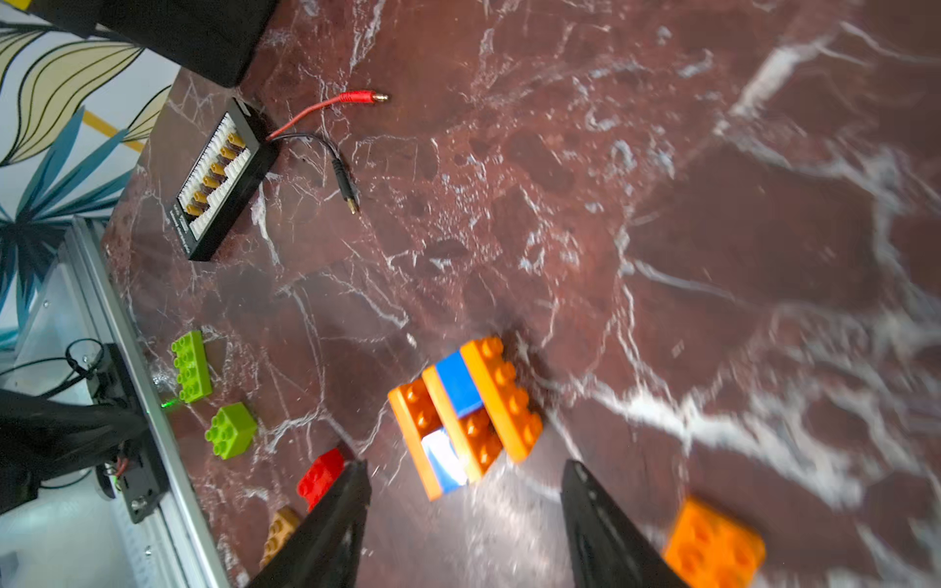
<question>Up or down, going by the wrist camera, to point the end effector at the loose orange brick at (712, 548)?</question>
<answer>down</answer>
<question>How far sideways must you move the gripper to be aligned with the loose orange brick at (712, 548)? Measure in mm. Positive means right.</question>
<answer>117</answer>
<question>How far in the gripper's pointing direction does the loose orange brick at (712, 548) lie beyond the fingertips? Measure in mm.</question>
<answer>26</answer>
